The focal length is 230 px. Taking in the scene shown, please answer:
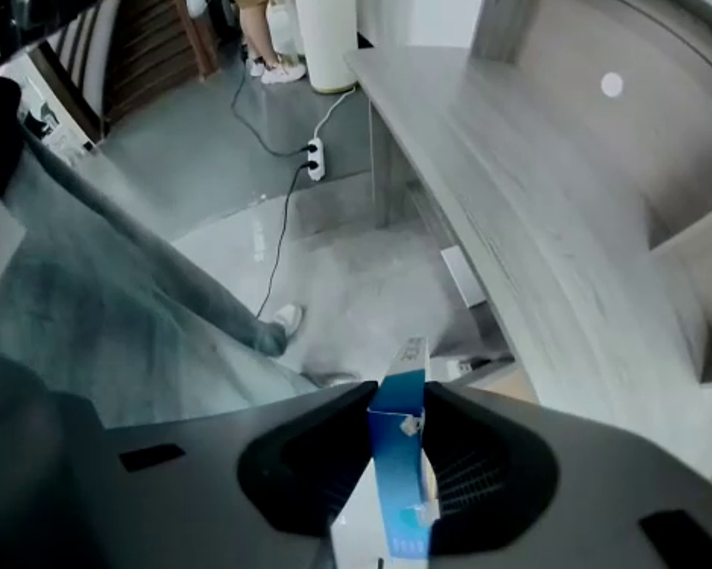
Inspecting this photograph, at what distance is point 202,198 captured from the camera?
35.22 inches

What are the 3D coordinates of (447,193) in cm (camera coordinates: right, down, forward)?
(10.6, -11.0, 24.6)

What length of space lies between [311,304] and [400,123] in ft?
2.546

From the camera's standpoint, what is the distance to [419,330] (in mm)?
870

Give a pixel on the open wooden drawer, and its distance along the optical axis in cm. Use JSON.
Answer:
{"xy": [492, 375], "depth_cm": 25.1}

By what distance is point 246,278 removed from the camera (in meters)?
1.028

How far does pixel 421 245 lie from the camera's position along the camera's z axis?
3.222 feet

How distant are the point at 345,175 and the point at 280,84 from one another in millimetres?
1040

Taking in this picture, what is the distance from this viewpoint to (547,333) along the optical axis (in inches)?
7.12

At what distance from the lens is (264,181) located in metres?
0.862

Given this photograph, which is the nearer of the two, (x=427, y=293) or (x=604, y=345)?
(x=604, y=345)

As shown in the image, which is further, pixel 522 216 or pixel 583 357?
pixel 522 216

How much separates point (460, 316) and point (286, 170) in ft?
3.025

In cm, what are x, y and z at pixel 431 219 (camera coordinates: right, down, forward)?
(25.2, -22.1, 72.2)

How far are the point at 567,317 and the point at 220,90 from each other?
221.5 centimetres

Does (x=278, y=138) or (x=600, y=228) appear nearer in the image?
(x=600, y=228)

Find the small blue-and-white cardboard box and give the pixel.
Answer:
(401, 487)

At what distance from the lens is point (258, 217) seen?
0.881 metres

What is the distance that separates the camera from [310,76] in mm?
1008
